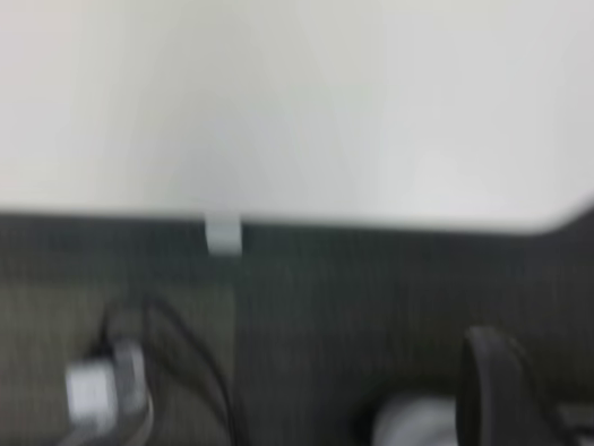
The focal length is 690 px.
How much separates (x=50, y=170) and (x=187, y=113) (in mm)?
92

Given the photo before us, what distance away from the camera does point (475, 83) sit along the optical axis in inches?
17.11

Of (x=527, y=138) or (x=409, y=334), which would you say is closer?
(x=527, y=138)

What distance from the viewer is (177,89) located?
435 mm

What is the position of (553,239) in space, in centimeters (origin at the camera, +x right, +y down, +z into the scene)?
(38.1, 2.4, 103.6)

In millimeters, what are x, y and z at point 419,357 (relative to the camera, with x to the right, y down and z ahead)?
(185, 203, 1051)

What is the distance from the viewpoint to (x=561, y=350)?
1027 mm

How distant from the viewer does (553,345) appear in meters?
1.03

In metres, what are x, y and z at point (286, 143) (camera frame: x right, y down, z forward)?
(-0.006, -0.050, 0.434)

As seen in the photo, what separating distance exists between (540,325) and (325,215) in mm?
709

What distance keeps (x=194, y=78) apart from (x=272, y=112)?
5.3 centimetres

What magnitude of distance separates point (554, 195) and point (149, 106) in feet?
0.84

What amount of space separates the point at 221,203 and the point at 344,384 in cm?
68.7

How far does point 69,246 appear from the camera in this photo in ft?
3.54

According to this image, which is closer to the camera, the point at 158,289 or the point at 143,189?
the point at 143,189

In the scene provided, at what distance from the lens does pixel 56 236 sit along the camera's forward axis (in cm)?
108.3

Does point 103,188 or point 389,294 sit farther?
point 389,294

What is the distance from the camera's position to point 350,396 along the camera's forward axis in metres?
1.06

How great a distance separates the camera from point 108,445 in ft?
3.56

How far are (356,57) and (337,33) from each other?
19 mm

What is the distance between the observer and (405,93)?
0.43 metres
